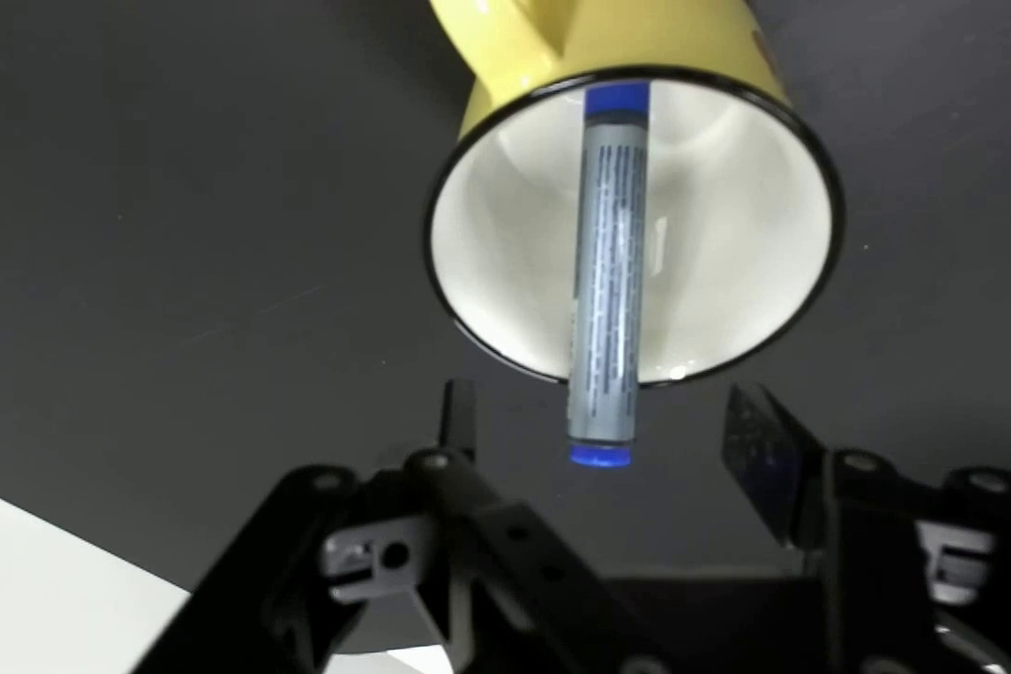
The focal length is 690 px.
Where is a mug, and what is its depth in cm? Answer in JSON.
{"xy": [504, 298], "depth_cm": 18.3}
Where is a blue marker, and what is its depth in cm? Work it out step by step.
Location: (608, 284)
Opposite edges: (576, 272), (641, 275)
Size in pixels = sqrt((641 - 576)**2 + (275 - 272)**2) = 65 px
Physical size ~ 1.5 cm
Distance = focal length * physical size / size in pixels = 690 * 1.5 / 65 = 15.9 cm
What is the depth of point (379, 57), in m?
0.22
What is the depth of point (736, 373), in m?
0.32
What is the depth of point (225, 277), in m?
0.30
